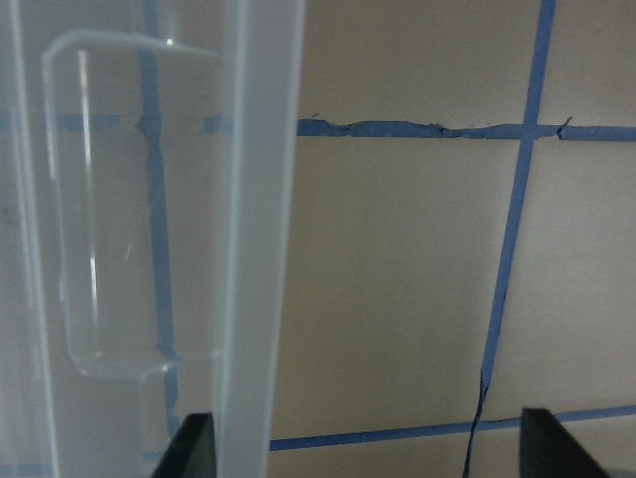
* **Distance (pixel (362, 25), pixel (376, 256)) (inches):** 5.8
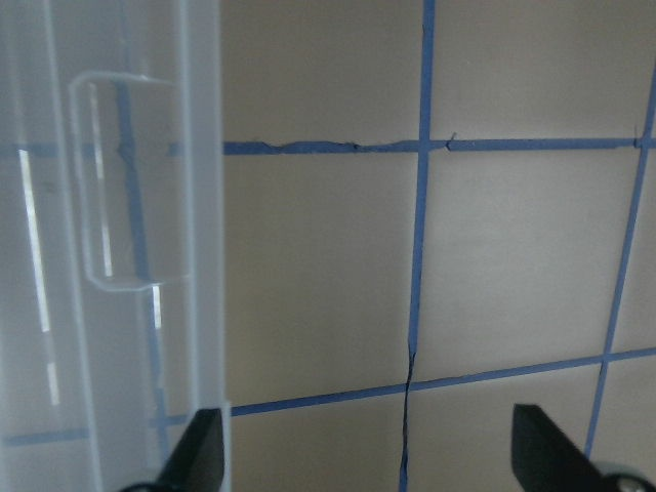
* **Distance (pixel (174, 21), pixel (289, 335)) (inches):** 10.6
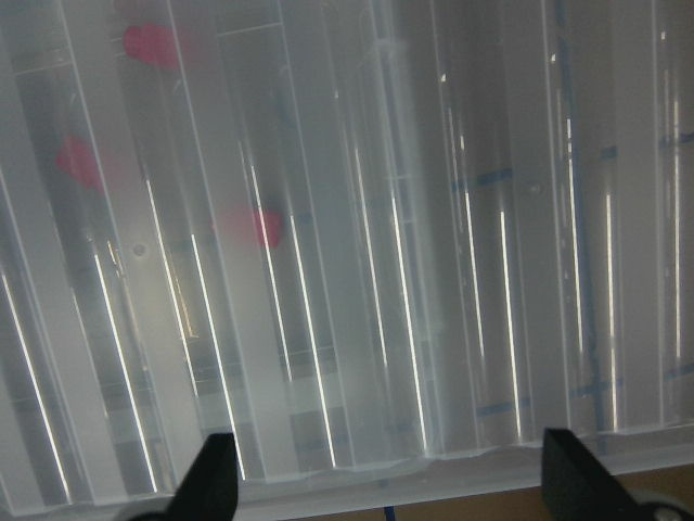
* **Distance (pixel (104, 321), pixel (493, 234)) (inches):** 10.4
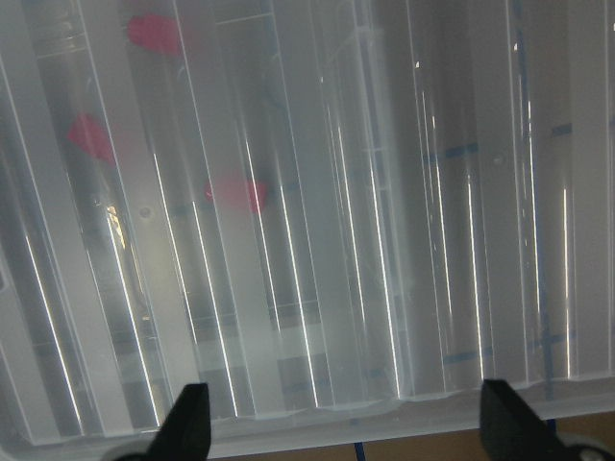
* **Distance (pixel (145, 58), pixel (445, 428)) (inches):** 13.7
